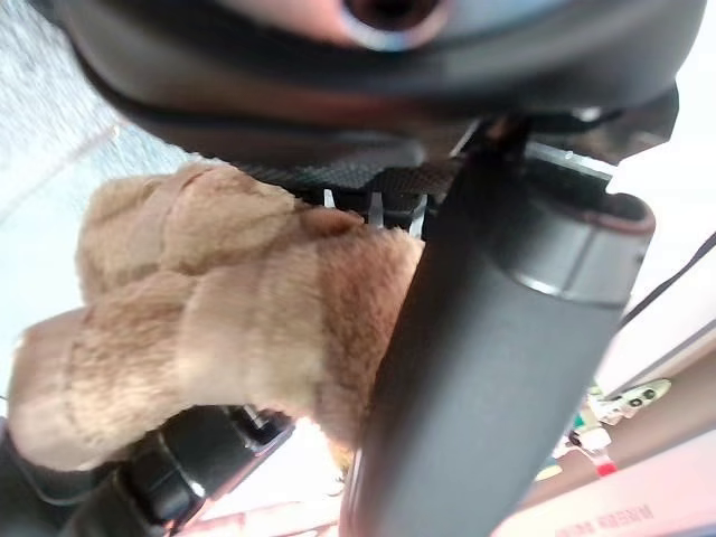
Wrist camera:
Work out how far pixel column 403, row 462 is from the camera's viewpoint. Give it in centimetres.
7 cm.
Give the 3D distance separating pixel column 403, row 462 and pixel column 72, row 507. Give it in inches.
Looks like 7 in.
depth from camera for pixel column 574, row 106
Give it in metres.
I'd estimate 0.05 m.
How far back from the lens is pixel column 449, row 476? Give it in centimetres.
Maybe 7 cm.
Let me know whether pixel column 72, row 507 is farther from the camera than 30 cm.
Nope
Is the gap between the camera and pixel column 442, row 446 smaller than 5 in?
Yep
